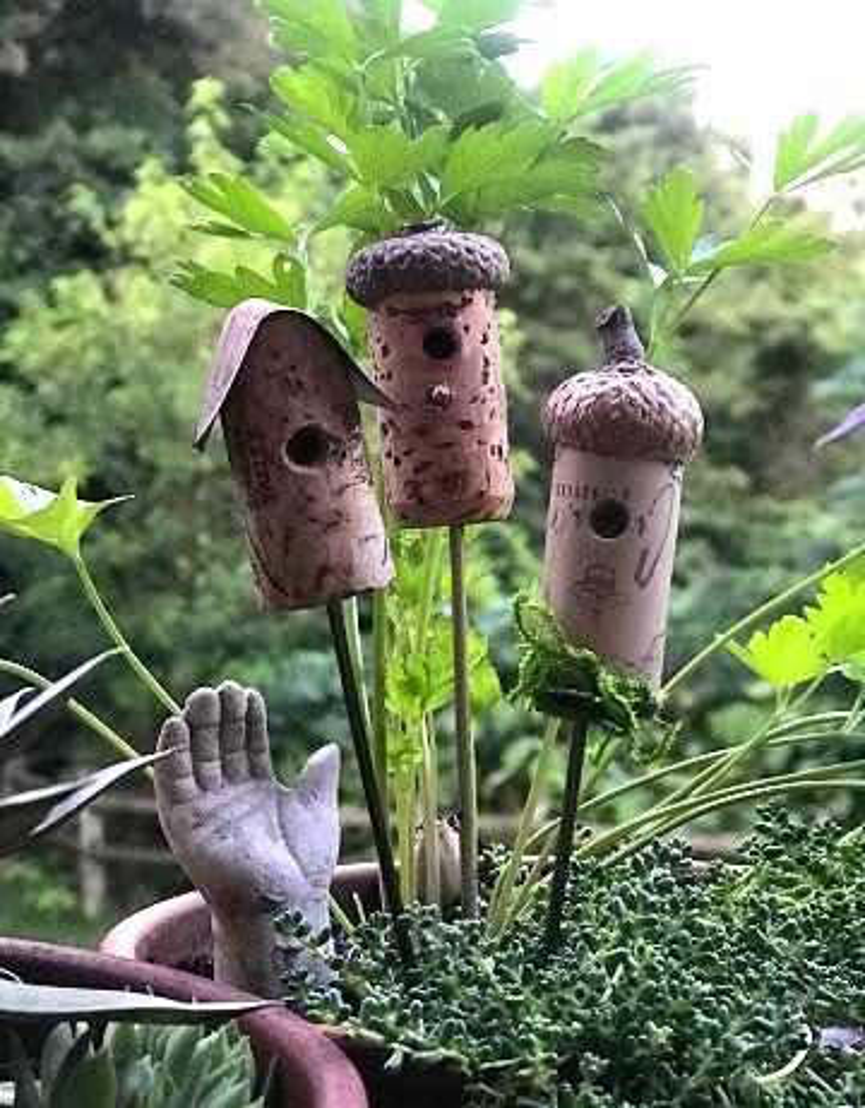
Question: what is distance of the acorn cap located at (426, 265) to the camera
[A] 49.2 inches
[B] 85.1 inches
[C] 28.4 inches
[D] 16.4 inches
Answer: [D] 16.4 inches

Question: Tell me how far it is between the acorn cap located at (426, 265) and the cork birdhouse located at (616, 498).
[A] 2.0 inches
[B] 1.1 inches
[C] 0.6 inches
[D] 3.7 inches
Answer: [A] 2.0 inches

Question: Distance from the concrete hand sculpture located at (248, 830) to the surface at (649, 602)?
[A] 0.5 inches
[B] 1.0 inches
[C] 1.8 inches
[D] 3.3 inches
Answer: [D] 3.3 inches

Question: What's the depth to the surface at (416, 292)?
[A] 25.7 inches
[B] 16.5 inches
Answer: [B] 16.5 inches

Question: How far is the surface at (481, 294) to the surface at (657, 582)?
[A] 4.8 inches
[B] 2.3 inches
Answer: [B] 2.3 inches

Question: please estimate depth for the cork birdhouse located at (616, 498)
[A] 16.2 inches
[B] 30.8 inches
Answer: [A] 16.2 inches

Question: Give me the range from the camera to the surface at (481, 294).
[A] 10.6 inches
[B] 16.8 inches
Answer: [B] 16.8 inches

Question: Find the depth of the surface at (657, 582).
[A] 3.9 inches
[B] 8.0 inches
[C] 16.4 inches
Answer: [C] 16.4 inches

